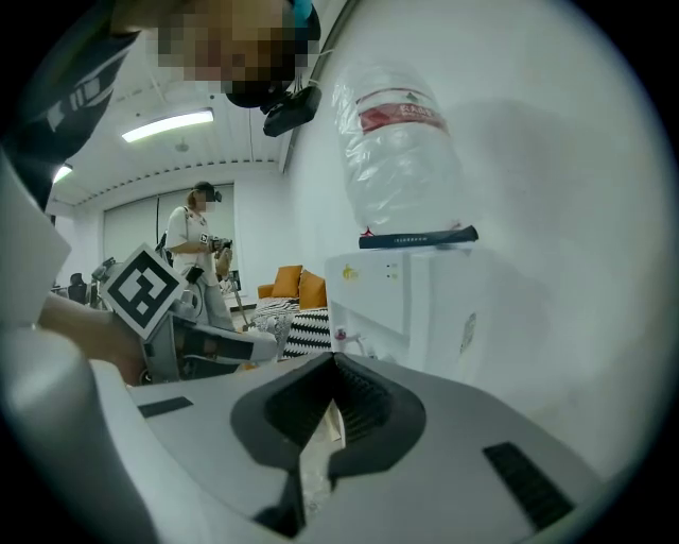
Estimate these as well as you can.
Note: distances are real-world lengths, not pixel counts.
Euclidean distance the spot at pixel 410,257 to the spot at pixel 364,156:
21.5 cm
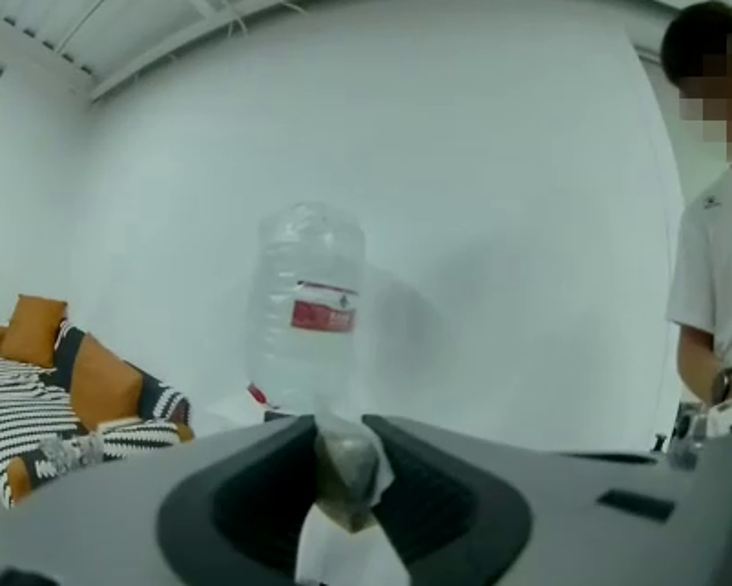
Euclidean distance the spot at pixel 168,154 to the spot at pixel 121,367:
112.2 cm
